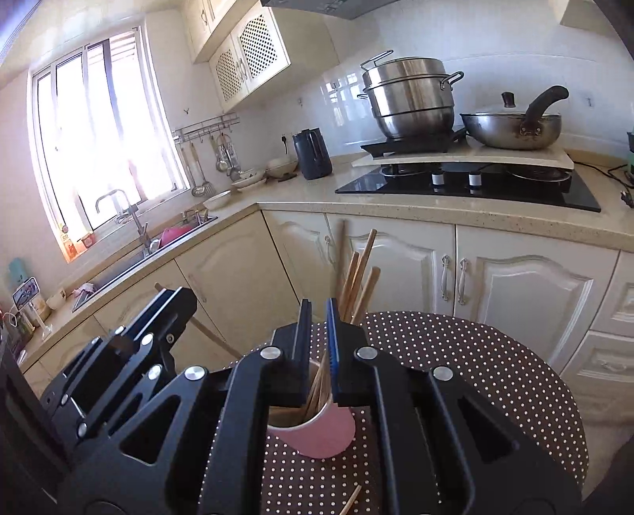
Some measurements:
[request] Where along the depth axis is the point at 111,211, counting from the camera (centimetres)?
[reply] 105.9 cm
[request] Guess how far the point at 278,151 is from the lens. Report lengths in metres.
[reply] 1.639 m
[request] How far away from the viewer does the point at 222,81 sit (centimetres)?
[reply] 119.8 cm
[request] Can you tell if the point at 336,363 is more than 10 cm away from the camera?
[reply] nope
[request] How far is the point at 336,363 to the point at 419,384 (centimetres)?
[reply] 3.0 cm
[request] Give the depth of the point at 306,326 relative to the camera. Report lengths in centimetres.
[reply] 9.4 cm
